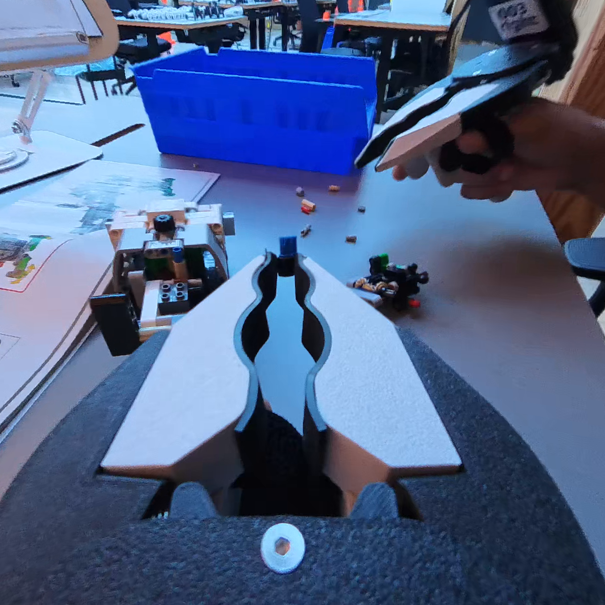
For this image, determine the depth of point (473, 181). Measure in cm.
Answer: 32.3 cm
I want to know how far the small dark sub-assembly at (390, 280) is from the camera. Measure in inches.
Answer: 10.4 in
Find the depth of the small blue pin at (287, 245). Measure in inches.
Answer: 5.6 in
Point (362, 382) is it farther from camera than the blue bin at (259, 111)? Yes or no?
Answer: no
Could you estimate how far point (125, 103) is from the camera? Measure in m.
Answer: 0.668 m
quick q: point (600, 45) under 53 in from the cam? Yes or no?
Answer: yes
